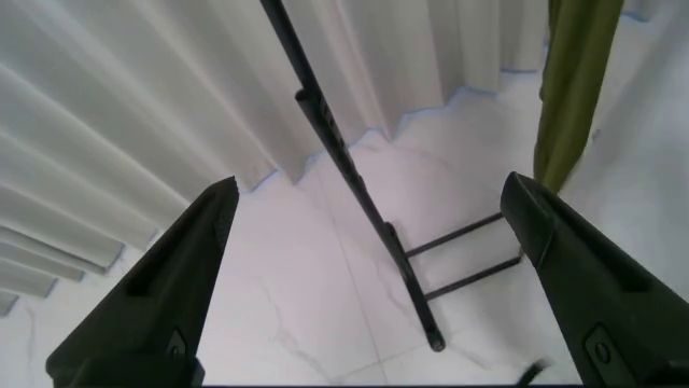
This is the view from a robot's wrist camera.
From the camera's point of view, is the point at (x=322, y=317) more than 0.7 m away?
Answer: Yes.
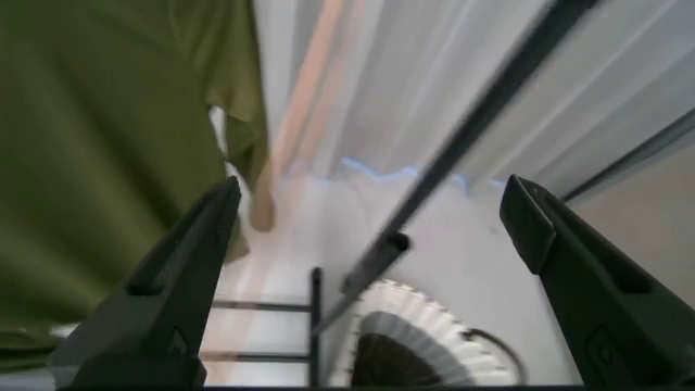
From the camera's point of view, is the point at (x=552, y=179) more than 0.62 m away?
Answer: Yes.
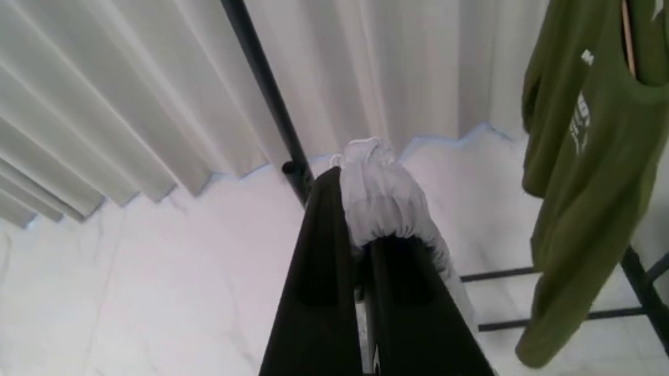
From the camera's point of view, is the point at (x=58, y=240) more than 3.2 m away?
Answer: No.
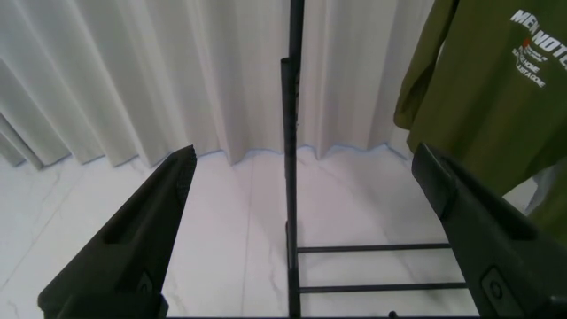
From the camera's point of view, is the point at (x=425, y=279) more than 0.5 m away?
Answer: Yes.
